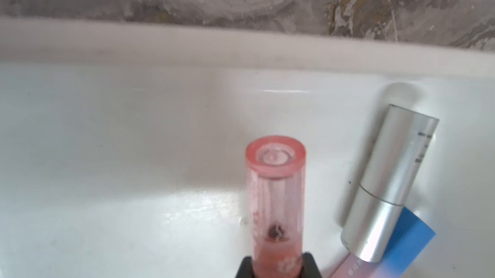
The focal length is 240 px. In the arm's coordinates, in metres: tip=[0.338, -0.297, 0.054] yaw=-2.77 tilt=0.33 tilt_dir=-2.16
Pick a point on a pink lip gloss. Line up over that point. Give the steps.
Pink lip gloss: pixel (279, 241)
Spot straight below the gripper: (277, 264)
Error right in the picture: about -0.002 m
Error up in the picture: about 0.021 m
Picture right, in the arm's axes = (cos(yaw), sin(yaw)) = (cos(-2.77), sin(-2.77)) = (-0.932, -0.363)
Picture up, in the arm's axes = (-sin(yaw), cos(yaw)) = (0.363, -0.932)
Move = error right * picture right + error up * picture up = -0.002 * (-0.932, -0.363) + 0.021 * (0.363, -0.932) = (0.009, -0.019) m
Goal = tip + move = (0.338, -0.297) + (0.009, -0.019) = (0.347, -0.316) m
Distance to move = sqrt(0.009^2 + (-0.019)^2) = 0.021 m
Lined up already (within 0.02 m)? 0.021 >= 0.02, so no
